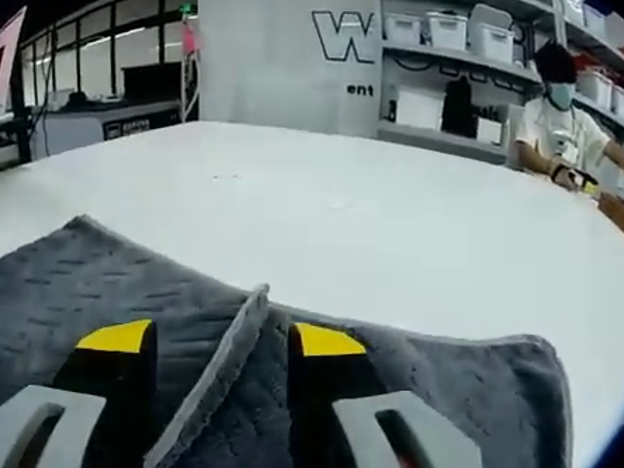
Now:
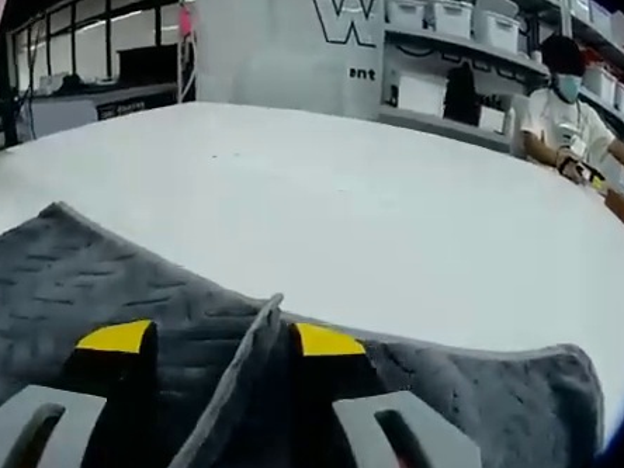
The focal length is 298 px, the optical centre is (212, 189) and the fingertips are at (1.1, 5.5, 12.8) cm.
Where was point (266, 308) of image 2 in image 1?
[254, 295]
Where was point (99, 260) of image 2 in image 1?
[120, 264]
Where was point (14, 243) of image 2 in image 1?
[44, 250]
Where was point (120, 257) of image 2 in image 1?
[138, 261]
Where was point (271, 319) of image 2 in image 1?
[260, 305]
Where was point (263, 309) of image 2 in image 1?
[251, 297]
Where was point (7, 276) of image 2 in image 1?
[41, 276]
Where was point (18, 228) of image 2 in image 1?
[48, 237]
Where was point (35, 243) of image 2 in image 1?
[63, 250]
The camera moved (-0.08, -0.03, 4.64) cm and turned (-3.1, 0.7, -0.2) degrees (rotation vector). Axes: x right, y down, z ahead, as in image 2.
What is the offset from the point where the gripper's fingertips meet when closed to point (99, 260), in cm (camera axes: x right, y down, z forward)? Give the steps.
Same point in image 1: (120, 264)
Lens distortion: too large to triangulate
Estimated depth ~ 19.4 cm
Right of the camera ~ -8.0 cm
Down from the camera ~ 5.0 cm
From the fingertips = (right, down, depth) - fingertips = (-8.0, 5.0, 19.4) - (1.1, 5.5, 12.8) = (-9.1, -0.5, 6.6) cm
Would closing now pinch that exact spot? no
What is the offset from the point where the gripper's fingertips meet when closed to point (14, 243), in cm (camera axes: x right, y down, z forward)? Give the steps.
Same point in image 1: (44, 250)
Lens distortion: too large to triangulate
Estimated depth ~ 20.6 cm
Right of the camera ~ -16.6 cm
Down from the camera ~ 4.5 cm
From the fingertips = (right, down, depth) - fingertips = (-16.6, 4.5, 20.6) - (1.1, 5.5, 12.8) = (-17.7, -1.0, 7.8) cm
Would closing now pinch that exact spot? no
